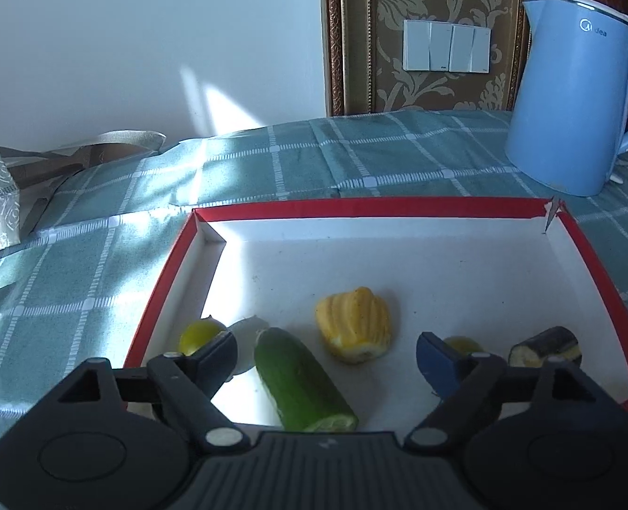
Which sits closer to the camera, the spot at (552, 193) or the blue kettle seen at (578, 105), in this frame?
The blue kettle seen at (578, 105)
how about the spot at (528, 313), is it farther than 5 inches from the camera
Write 1 for yes and 0 for no.
1
Say whether the red-rimmed white tray seen at (587, 264) sits closer to the lens than the spot at (216, 75) does. Write 1 for yes and 0 for no.
1
Am I right that the spot at (294, 363) is closer to the camera than the spot at (476, 82), or not? Write 1 for yes and 0 for no.
1
